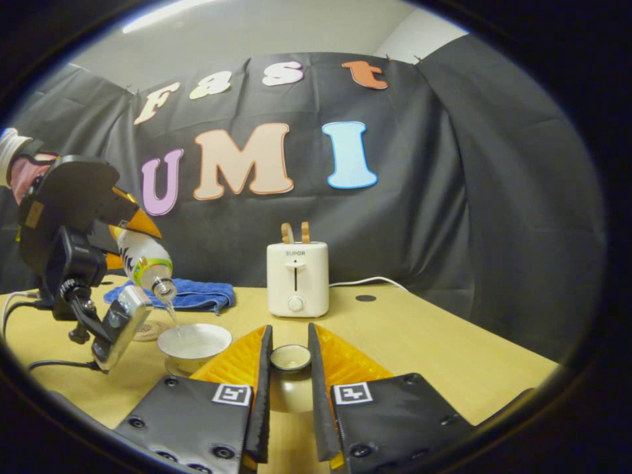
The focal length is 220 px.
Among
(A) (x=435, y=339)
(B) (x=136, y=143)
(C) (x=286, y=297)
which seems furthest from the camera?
(B) (x=136, y=143)

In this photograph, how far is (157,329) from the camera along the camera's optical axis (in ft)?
0.930

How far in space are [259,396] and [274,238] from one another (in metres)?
0.710

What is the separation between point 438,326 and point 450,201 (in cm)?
51.4

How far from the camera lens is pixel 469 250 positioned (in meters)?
0.609

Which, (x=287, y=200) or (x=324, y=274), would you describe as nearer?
(x=324, y=274)

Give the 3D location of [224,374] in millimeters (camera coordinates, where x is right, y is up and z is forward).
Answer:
(-42, -75, 73)

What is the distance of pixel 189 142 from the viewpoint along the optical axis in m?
0.741

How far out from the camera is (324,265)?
445 mm

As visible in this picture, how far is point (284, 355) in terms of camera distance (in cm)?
11.2

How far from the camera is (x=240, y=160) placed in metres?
0.737

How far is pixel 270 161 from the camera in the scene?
2.422 ft

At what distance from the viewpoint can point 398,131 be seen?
69.6 centimetres

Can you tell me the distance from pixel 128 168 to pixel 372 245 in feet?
4.283

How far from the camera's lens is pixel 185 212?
75.5 cm

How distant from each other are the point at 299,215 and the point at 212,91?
90.3cm

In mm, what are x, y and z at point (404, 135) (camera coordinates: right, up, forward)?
(358, 448, 683)

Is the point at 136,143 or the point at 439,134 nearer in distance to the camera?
the point at 439,134

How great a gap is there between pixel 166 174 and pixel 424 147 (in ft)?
3.650

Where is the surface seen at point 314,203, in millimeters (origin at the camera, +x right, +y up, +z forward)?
(-4, 137, 741)

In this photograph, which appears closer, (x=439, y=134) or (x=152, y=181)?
(x=439, y=134)

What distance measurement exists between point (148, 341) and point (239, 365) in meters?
0.321

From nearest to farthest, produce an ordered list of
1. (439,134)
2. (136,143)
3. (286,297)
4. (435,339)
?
(435,339)
(286,297)
(439,134)
(136,143)
